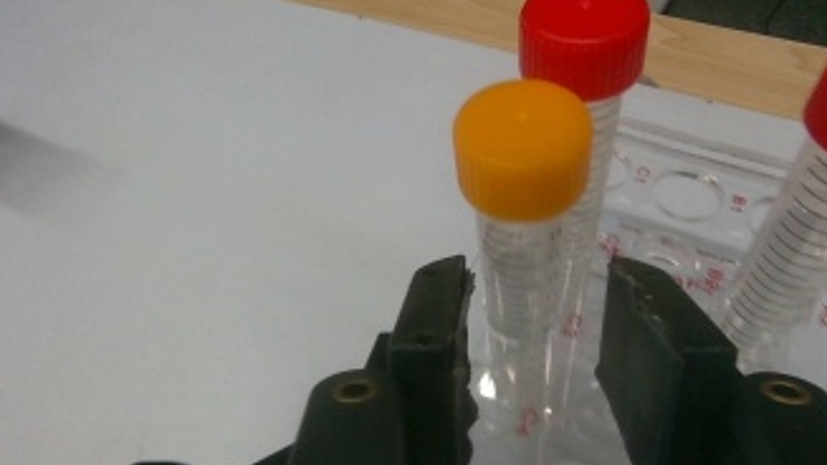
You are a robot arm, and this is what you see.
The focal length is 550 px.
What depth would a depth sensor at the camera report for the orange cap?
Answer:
~7.9 cm.
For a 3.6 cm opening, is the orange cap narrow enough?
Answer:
Yes.
